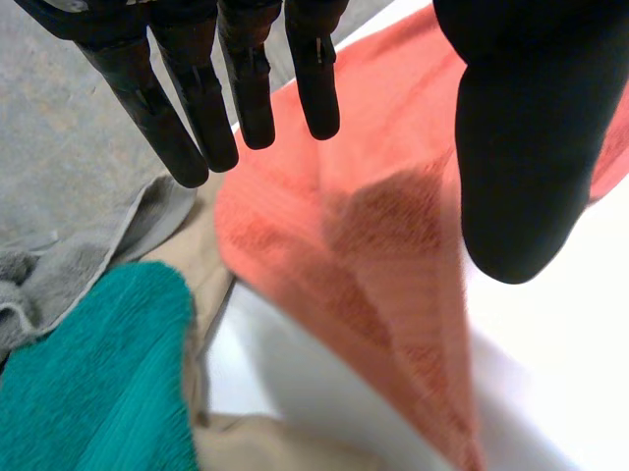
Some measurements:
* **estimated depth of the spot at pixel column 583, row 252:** 18.0 cm
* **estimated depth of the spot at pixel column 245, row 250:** 26.9 cm
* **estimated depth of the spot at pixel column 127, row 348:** 20.6 cm
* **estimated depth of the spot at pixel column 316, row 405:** 17.9 cm
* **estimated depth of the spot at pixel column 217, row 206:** 30.7 cm
